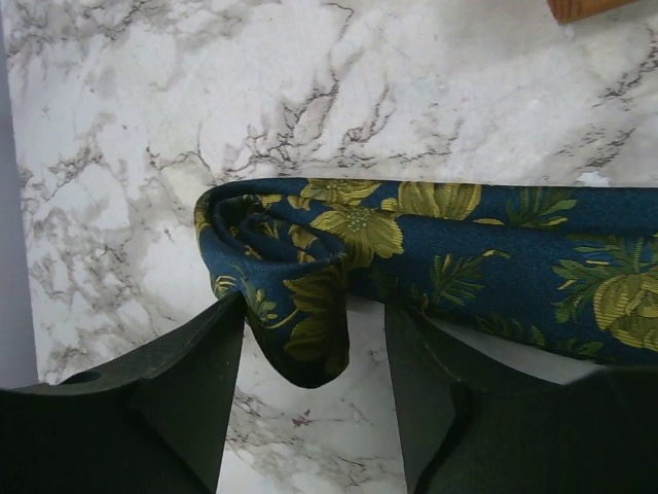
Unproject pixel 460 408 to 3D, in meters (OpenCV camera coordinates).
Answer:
(0.020, 0.025, 0.063)

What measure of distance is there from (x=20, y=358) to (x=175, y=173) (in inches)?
14.32

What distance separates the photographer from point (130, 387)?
0.07 metres

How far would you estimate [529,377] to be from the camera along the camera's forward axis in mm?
76

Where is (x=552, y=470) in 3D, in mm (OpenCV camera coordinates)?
(24, 24, 44)

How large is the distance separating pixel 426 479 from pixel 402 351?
3.3 cm

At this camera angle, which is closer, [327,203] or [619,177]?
[619,177]

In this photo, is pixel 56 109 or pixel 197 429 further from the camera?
pixel 56 109

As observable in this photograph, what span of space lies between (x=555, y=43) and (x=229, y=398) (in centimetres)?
14.5

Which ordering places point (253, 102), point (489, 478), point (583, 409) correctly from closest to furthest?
1. point (583, 409)
2. point (489, 478)
3. point (253, 102)

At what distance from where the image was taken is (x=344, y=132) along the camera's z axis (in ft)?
0.53

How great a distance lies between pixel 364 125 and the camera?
157mm

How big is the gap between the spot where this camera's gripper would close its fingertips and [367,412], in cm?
5.6

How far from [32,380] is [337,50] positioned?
501 millimetres

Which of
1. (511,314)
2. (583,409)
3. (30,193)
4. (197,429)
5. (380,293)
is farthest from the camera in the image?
(30,193)

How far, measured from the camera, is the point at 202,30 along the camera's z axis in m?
0.21

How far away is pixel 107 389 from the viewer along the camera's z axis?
0.206ft

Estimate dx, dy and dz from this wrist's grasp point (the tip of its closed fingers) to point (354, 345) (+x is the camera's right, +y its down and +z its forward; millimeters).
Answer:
(16, 20, 19)

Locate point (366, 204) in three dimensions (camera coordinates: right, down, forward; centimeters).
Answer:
(1.3, -1.7, 14.8)

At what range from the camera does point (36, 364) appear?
1.481 feet

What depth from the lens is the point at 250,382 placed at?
0.21 m

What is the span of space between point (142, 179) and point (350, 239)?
0.18 metres

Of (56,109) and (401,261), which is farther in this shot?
(56,109)

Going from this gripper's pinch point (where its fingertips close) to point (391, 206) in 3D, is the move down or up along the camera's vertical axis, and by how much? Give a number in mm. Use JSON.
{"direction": "up", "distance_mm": 35}

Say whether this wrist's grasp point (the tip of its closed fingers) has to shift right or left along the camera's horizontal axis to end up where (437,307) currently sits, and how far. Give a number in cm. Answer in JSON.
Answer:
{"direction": "right", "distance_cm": 4.1}

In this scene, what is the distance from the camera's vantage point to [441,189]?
13.4 cm

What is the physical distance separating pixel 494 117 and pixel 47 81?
372 mm
